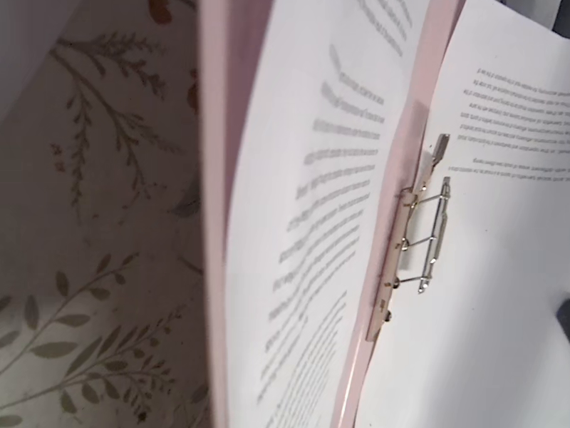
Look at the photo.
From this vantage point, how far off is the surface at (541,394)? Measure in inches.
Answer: It's about 14.1 inches away.
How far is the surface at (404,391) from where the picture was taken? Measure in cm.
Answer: Somewhere near 33.9 centimetres.
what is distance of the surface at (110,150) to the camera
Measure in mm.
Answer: The depth is 116 millimetres.
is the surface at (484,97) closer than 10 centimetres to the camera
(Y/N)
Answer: N
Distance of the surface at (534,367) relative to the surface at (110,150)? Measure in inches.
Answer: About 13.7 inches, straight-line.
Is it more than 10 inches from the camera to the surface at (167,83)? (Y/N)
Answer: N
